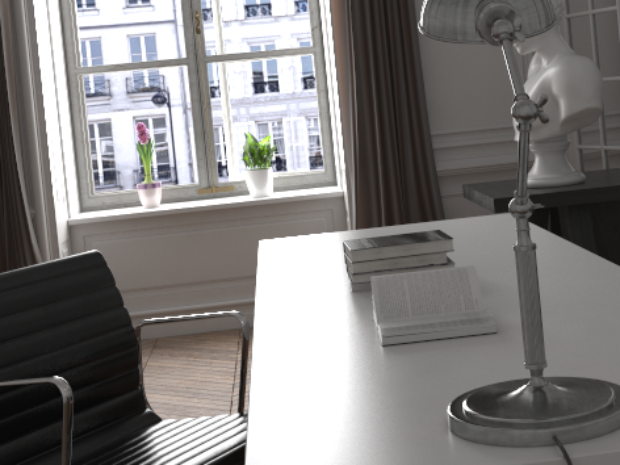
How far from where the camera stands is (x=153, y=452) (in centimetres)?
252

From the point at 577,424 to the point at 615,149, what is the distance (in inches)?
161

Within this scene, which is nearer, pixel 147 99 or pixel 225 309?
pixel 225 309

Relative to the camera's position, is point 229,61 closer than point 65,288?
No

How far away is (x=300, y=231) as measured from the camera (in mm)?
6438

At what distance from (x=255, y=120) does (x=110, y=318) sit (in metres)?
6.84

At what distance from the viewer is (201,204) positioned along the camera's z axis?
6.43 metres

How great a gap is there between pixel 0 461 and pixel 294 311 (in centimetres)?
69

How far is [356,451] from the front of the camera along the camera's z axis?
165 centimetres

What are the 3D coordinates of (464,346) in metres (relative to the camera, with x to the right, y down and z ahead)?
(0.29, 0.21, 2.19)

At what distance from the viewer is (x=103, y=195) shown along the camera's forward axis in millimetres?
6686

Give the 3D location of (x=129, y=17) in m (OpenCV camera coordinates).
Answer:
(-1.45, -1.73, 9.37)

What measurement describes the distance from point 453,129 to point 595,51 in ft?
2.93

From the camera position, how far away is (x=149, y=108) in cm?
947

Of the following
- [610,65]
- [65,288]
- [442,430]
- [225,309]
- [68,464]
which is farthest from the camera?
[225,309]

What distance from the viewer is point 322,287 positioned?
301cm

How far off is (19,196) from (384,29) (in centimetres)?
200

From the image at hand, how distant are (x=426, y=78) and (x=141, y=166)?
4017 mm

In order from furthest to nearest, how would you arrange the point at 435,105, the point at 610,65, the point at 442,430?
the point at 435,105 > the point at 610,65 > the point at 442,430

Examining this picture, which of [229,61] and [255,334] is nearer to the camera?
[255,334]

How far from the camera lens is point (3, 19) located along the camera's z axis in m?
5.79

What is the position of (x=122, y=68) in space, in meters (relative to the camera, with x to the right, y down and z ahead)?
(-1.05, -0.93, 6.60)

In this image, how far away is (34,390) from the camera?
2.58 m
